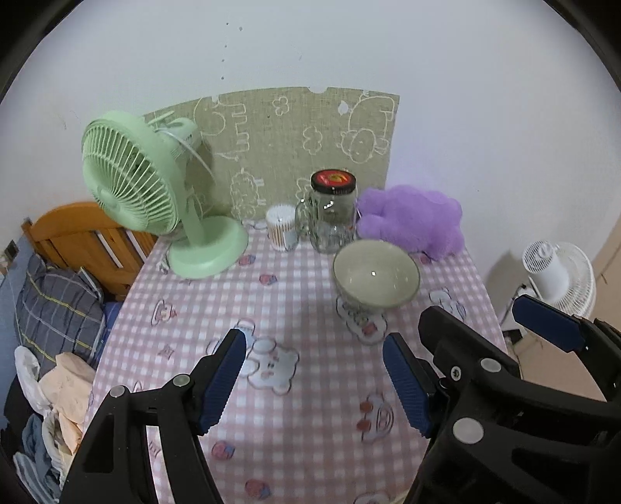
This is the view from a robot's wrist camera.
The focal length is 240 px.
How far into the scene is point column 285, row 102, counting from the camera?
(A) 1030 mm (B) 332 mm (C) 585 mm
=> B
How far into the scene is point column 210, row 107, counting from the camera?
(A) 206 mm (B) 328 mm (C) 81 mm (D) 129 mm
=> B
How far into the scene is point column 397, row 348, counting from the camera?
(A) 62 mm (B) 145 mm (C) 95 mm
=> C
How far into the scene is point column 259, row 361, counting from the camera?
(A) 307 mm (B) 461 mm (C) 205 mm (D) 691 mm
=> A
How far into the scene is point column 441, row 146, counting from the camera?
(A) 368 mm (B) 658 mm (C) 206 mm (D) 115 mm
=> A
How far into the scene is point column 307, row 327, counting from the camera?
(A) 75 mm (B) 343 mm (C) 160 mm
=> B
